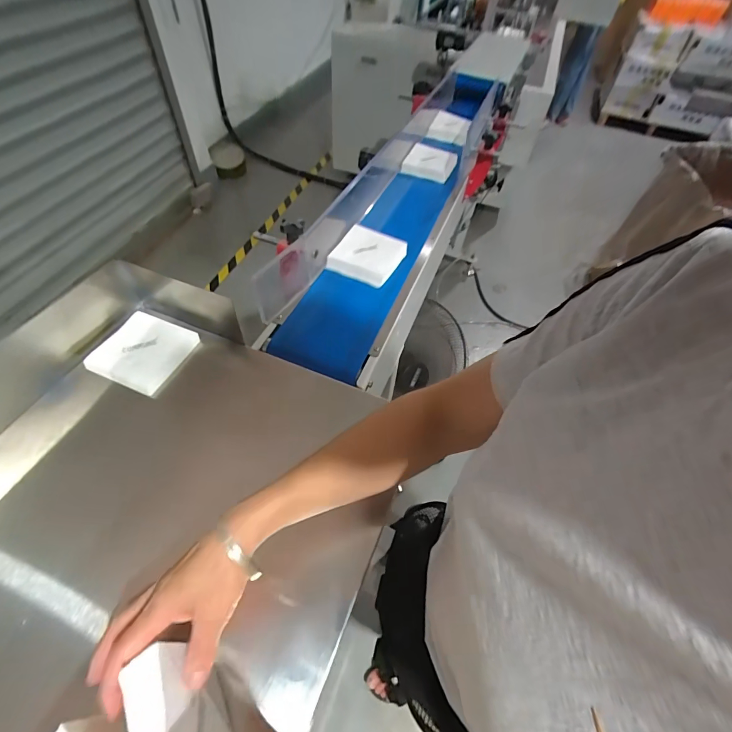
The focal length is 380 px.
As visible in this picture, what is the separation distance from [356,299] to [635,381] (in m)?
0.530

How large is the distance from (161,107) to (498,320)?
187.0 centimetres

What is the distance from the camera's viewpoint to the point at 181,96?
6.435ft

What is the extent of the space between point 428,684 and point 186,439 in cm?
42.2

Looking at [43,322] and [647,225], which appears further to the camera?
[647,225]

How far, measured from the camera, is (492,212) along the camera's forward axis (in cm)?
225.0

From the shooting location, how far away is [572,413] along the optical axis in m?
0.219

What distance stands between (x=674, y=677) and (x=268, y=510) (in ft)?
0.906

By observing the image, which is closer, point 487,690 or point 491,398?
point 487,690

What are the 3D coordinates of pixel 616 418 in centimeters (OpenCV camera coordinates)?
(13.0, 2.7, 19.8)

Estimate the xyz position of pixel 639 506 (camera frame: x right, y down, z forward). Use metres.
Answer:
(0.125, 0.064, 0.174)

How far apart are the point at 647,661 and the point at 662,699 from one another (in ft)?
0.038

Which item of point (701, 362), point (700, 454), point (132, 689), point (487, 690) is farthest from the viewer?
point (132, 689)

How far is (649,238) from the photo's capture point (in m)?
1.689

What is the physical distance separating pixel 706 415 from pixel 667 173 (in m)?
1.902

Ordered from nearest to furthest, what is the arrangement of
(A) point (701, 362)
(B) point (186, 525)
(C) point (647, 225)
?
(A) point (701, 362) < (B) point (186, 525) < (C) point (647, 225)

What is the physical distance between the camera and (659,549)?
16.1 centimetres

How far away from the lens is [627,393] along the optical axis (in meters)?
0.199

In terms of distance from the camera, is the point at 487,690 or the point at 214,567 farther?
the point at 214,567

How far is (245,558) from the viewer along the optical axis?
321 millimetres

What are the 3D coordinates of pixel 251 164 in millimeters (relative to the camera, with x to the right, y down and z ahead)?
(-761, -1344, 2541)

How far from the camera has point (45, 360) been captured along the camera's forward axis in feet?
1.766

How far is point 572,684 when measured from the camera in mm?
179
